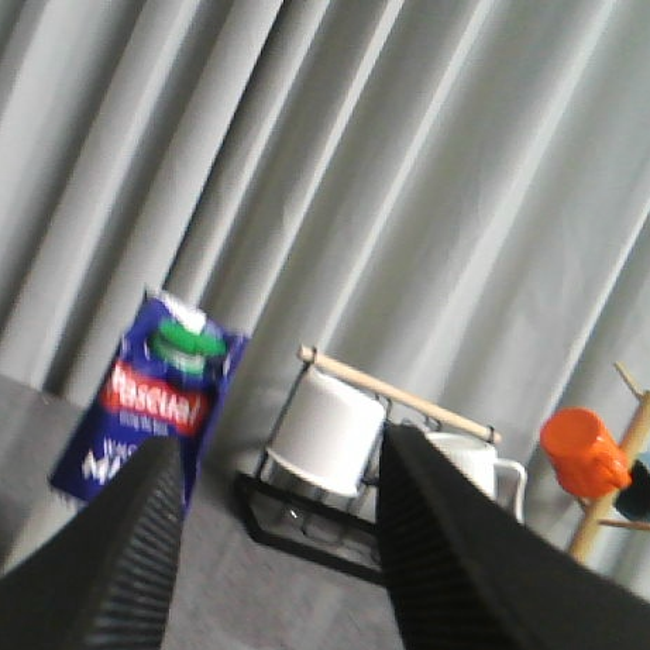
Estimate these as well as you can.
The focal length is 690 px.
| distance from the orange mug near (581, 450) to the cup near (475, 457) | 154 mm |
| the orange mug near (581, 450) observed depth | 747 mm |
| width (the orange mug near (581, 450)) | 67 mm |
